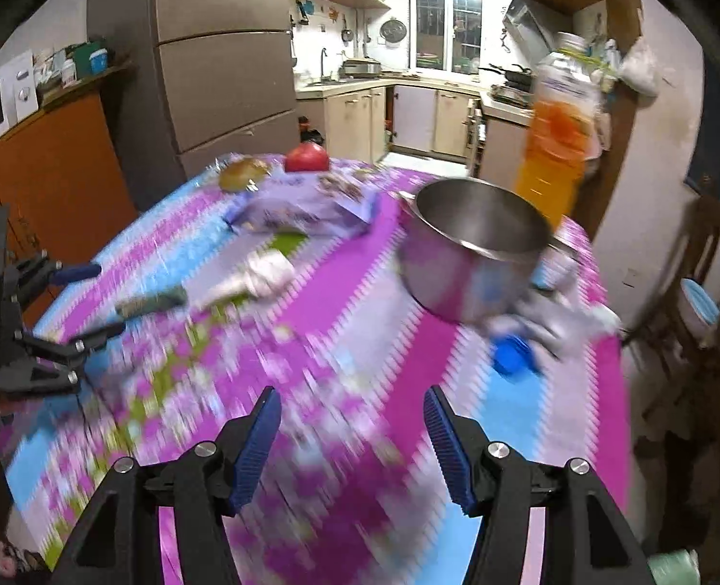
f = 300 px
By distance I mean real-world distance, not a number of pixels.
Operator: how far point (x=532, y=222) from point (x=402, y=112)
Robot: 279.0 cm
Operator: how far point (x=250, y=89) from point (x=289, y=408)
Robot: 99.7 cm
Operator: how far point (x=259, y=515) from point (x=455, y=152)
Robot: 301.2 cm
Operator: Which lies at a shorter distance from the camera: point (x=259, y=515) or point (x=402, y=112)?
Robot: point (x=259, y=515)
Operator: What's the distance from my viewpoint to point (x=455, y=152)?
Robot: 255.1 cm
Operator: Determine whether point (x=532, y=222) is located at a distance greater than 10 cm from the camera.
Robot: yep
